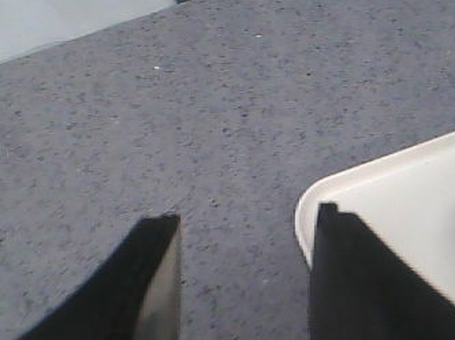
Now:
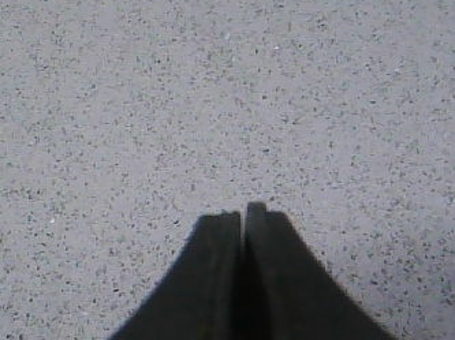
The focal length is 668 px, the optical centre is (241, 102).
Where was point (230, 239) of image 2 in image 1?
on the gripper
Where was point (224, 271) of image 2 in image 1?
on the gripper
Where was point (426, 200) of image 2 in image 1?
out of view
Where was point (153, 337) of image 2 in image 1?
on the gripper
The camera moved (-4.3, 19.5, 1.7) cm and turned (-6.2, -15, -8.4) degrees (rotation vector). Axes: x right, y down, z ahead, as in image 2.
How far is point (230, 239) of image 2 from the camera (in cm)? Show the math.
In image 1: it moves with the camera, so can't triangulate
Estimated depth ≈ 10.7 cm
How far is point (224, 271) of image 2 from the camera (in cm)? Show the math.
In image 1: it moves with the camera, so can't triangulate
Estimated depth ≈ 9.6 cm
